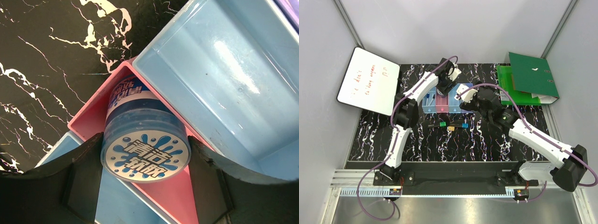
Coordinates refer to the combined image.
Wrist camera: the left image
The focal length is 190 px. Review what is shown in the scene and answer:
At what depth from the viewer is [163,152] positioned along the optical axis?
0.395ft

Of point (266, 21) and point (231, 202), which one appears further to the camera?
point (266, 21)

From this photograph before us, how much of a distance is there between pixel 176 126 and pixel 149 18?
0.107 metres

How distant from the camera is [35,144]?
0.264 meters

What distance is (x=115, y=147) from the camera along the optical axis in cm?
11.6

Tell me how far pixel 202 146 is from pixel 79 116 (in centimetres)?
9.7

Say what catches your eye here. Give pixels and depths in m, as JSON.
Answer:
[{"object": "blue roll", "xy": [145, 157], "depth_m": 0.122}, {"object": "pink bin", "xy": [88, 118], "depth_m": 0.160}, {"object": "blue bin", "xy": [226, 78], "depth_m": 0.170}]

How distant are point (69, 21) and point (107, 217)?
20.8 cm

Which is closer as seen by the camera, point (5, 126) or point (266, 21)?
point (266, 21)

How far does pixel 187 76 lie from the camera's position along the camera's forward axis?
0.176 meters

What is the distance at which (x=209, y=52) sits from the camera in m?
0.164

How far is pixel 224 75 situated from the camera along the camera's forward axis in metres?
0.170

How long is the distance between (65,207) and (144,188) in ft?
0.320

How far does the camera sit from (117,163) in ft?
0.406

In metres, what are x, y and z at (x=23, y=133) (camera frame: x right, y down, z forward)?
(-0.178, 0.030, 0.260)

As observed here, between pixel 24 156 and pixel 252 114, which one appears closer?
pixel 252 114

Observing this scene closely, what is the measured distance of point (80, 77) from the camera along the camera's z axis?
8.10 inches

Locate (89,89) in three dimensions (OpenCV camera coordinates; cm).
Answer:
(-6.8, -2.5, 20.9)
